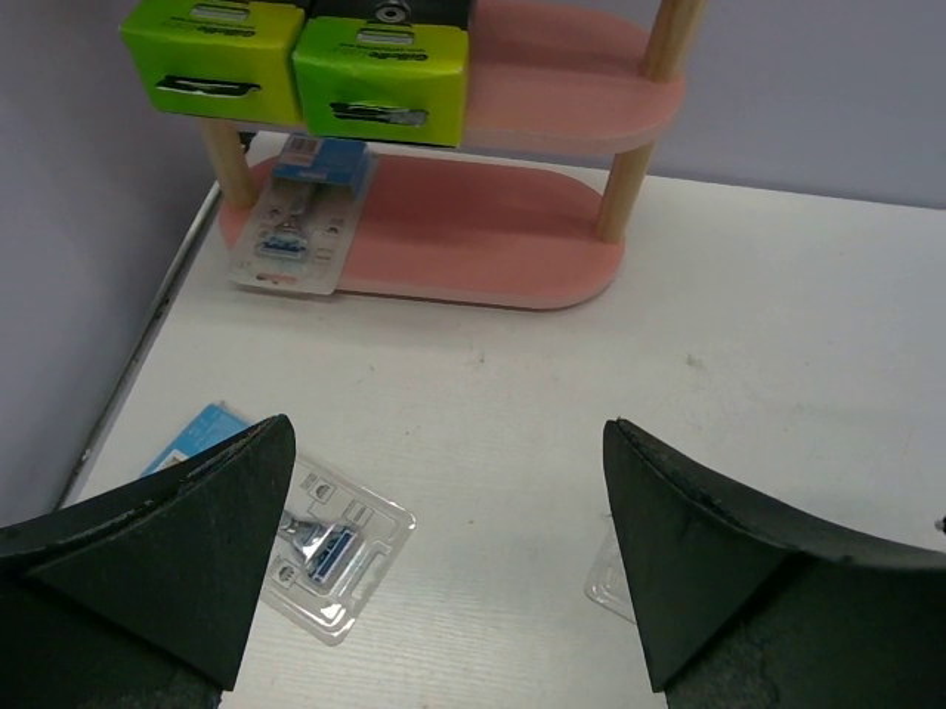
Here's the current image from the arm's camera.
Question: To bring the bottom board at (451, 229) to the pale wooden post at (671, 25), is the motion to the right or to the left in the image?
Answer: right

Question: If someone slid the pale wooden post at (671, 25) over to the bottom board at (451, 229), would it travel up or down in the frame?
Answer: down

